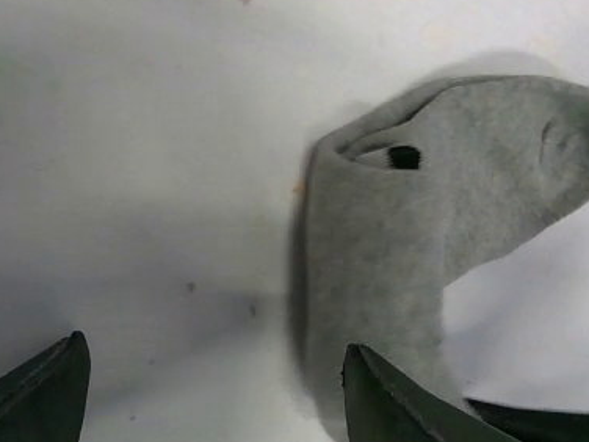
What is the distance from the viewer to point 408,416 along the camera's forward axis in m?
0.096

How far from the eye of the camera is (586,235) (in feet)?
1.085

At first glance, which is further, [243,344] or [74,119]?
[243,344]

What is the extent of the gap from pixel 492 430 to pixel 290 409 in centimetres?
12.5

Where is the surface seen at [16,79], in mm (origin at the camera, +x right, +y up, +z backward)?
(-57, 29, -123)

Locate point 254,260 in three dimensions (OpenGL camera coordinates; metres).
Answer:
(-0.012, -0.012, -0.180)

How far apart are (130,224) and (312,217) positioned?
0.056 meters

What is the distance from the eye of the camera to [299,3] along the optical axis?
167 millimetres

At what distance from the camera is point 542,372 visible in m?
0.346

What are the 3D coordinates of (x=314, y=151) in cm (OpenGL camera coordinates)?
(0.5, 2.0, -18.5)

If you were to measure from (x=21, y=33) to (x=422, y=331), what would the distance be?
0.130m

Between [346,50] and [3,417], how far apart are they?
0.136m

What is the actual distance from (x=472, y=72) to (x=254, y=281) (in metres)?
0.111

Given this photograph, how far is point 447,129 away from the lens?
0.213 m

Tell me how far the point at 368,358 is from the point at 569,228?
8.75 inches

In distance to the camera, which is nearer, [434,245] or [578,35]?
[434,245]

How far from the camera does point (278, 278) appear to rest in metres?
0.188

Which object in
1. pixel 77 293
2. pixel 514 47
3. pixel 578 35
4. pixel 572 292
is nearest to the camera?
pixel 77 293

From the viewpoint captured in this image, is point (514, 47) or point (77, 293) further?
point (514, 47)

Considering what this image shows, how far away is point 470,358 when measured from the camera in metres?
0.286

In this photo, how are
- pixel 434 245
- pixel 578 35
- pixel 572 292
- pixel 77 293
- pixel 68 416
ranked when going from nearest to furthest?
1. pixel 68 416
2. pixel 77 293
3. pixel 434 245
4. pixel 578 35
5. pixel 572 292

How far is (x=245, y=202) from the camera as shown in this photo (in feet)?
0.564

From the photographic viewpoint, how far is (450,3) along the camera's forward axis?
208mm
